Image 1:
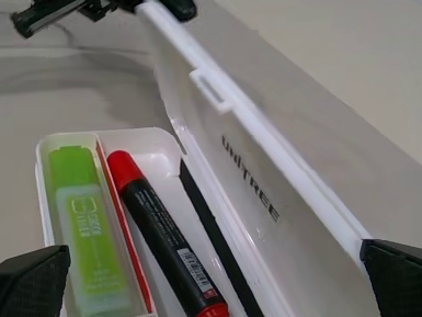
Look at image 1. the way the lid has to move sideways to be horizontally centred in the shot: right.
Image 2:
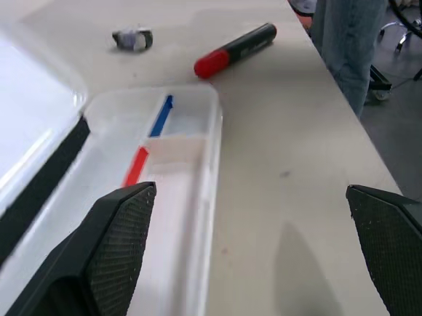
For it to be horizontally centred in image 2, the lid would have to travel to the right.
